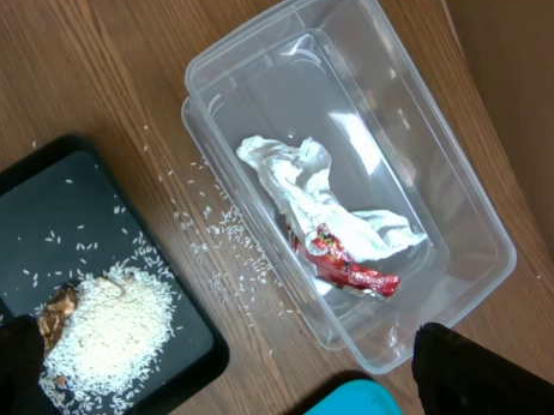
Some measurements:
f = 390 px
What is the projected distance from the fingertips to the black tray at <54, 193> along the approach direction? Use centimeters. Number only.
27.5

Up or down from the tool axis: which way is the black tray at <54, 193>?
down

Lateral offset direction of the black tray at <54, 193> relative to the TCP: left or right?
left

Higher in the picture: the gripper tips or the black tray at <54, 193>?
the black tray at <54, 193>

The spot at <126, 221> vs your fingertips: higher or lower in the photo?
higher

